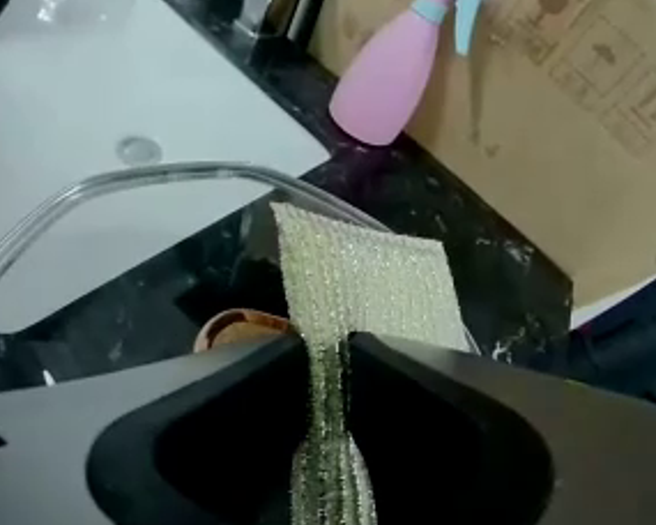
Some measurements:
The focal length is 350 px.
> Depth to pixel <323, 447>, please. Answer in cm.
It's about 12.5 cm away.
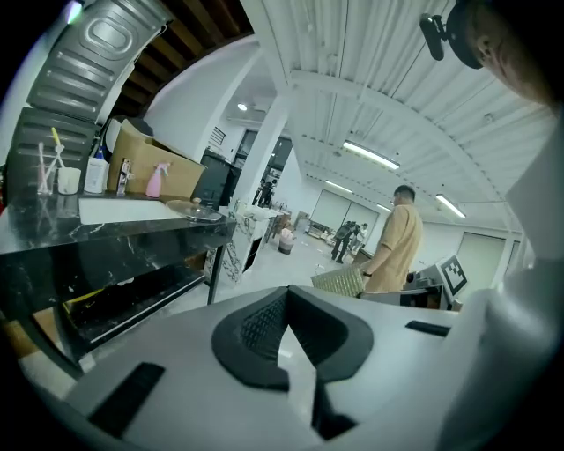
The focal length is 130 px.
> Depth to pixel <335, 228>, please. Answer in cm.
It's about 492.0 cm away.
